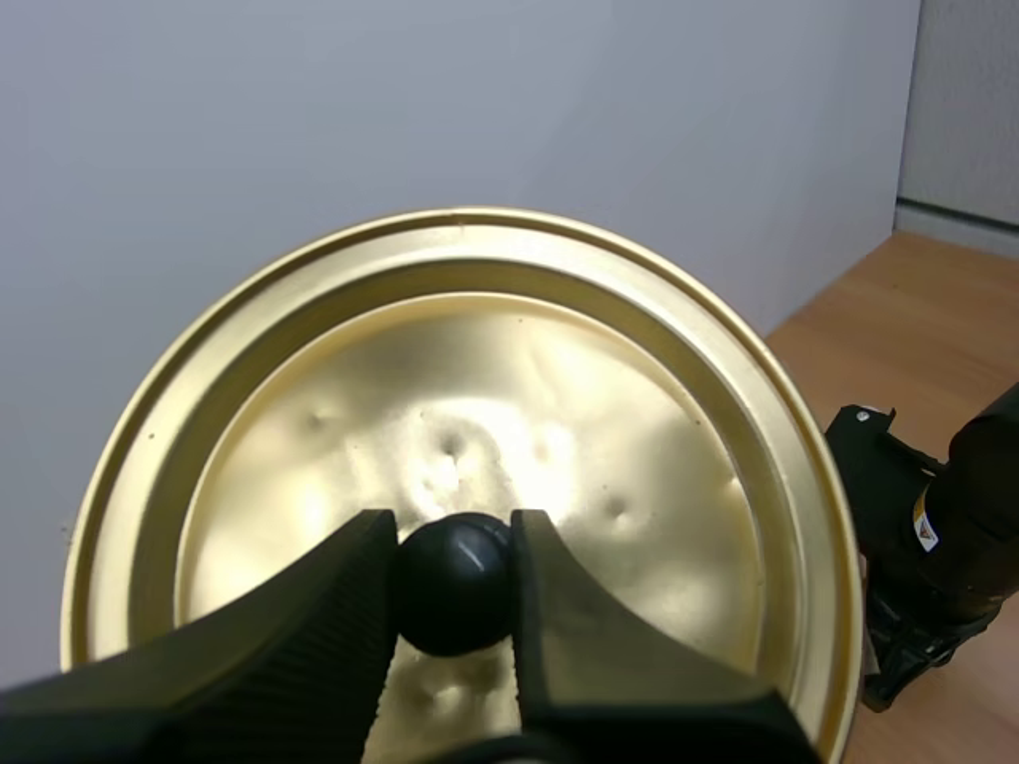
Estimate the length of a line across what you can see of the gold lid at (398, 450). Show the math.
True size ≈ 16.1 cm
Opposite edges: (121, 417), (844, 505)
Size in the image = √((844 - 121)² + (505 - 417)²) = 728 px
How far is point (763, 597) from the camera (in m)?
0.139
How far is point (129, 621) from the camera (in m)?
0.131
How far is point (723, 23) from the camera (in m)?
0.445
